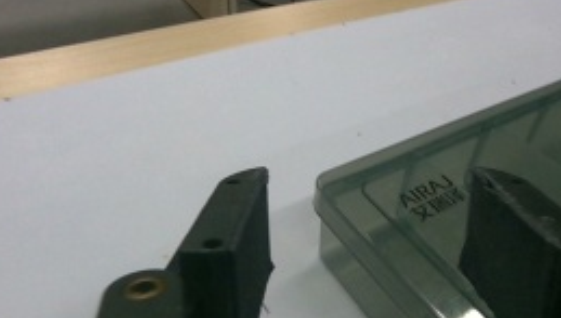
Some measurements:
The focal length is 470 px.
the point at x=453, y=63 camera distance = 347 mm
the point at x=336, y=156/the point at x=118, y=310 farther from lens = The point at x=336, y=156
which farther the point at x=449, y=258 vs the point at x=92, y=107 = The point at x=92, y=107
